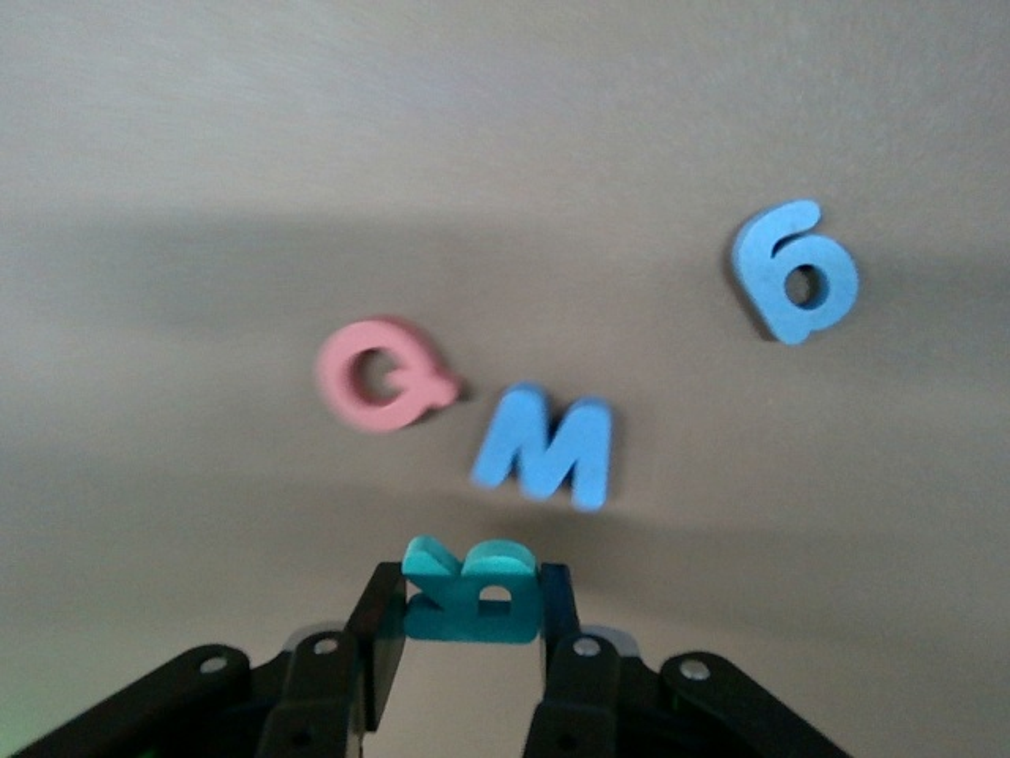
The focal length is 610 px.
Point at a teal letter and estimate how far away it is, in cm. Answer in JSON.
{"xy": [467, 592], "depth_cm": 14.9}
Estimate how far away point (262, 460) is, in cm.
19.6
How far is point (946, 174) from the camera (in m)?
0.14
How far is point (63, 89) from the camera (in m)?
0.17
